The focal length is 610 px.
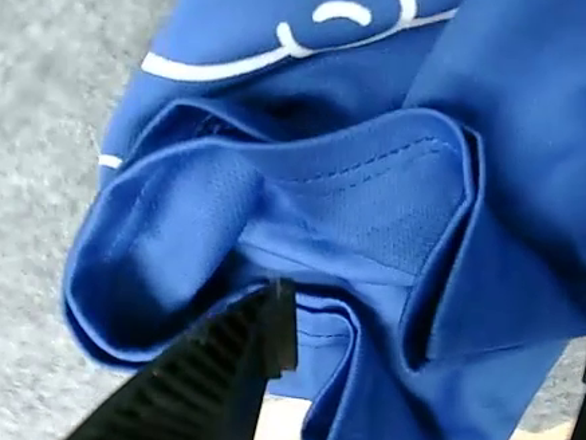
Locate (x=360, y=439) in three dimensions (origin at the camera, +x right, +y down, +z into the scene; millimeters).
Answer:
(19, 63, 177)

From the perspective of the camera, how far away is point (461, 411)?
0.19 m

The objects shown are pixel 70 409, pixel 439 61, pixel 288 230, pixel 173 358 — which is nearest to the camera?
pixel 173 358

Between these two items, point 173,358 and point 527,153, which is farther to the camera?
point 527,153

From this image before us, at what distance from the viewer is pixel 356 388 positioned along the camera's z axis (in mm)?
176

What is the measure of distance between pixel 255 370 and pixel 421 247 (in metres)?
0.05

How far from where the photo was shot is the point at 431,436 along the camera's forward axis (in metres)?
0.19

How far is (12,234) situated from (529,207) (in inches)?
5.60

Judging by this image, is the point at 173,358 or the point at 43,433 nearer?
the point at 173,358

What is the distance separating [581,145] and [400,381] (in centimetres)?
9.1

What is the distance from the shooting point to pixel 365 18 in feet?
0.43

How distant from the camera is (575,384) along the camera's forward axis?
210mm

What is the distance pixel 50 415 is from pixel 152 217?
0.349 ft

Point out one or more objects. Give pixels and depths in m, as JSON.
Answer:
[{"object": "blue shirt", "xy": [575, 59], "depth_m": 0.125}]

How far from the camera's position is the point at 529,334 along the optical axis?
14.4 cm

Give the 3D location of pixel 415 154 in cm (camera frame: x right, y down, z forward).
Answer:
(2.8, -1.5, 13.8)

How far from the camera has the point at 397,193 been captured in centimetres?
14.3

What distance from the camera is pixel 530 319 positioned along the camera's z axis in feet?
0.47
